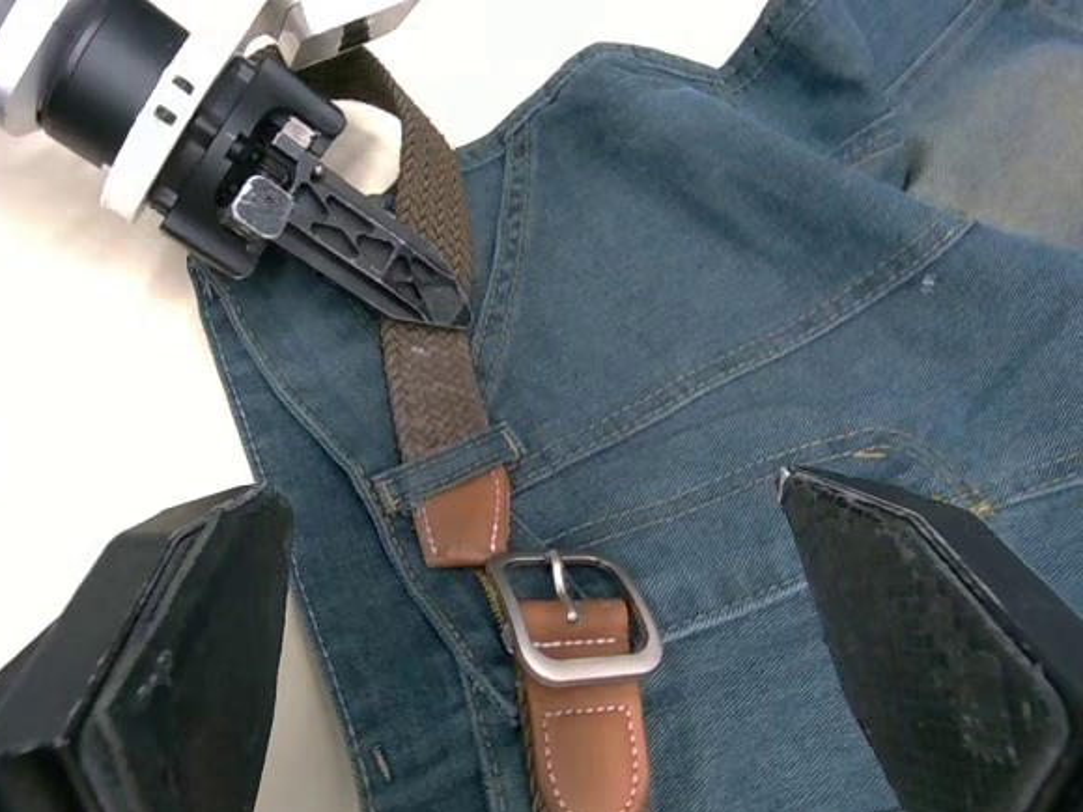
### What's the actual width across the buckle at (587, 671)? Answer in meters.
About 0.042 m.

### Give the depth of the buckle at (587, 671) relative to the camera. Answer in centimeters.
That's 19.2 cm.

